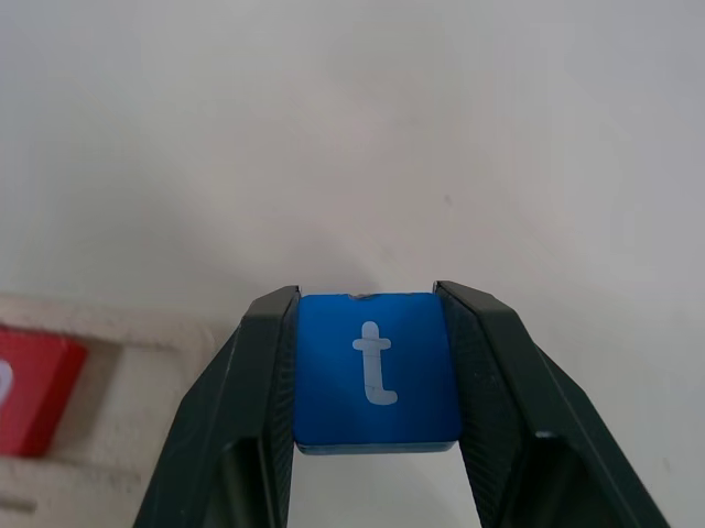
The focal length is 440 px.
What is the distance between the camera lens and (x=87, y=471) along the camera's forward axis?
12.2 centimetres

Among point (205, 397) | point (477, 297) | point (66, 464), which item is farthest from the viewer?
point (66, 464)

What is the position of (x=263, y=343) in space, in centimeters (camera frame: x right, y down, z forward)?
(-1.4, 1.3, 7.2)

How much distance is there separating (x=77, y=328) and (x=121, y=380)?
0.023m

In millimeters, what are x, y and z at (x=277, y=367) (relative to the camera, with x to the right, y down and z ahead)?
(-11, 16, 68)

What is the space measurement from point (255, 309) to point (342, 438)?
3.0cm

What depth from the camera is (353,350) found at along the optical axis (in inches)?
3.61

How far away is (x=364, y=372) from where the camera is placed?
8.9 centimetres

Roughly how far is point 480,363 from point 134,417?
0.106 meters

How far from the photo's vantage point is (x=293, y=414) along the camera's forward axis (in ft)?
0.275

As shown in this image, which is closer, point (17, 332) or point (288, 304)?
point (288, 304)

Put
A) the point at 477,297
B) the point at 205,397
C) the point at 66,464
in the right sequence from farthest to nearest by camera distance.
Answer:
the point at 66,464, the point at 477,297, the point at 205,397

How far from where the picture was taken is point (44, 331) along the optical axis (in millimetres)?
140

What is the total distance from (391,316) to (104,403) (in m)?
0.096

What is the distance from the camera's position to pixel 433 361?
0.090 meters

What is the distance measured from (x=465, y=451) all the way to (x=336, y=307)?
0.129ft

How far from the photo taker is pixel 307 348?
0.303ft

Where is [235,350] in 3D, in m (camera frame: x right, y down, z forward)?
(-0.018, 0.014, 0.070)

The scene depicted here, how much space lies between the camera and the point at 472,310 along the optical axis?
0.080 meters

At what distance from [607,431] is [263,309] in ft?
0.196

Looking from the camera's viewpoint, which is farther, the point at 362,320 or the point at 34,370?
the point at 34,370

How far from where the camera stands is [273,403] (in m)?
0.063
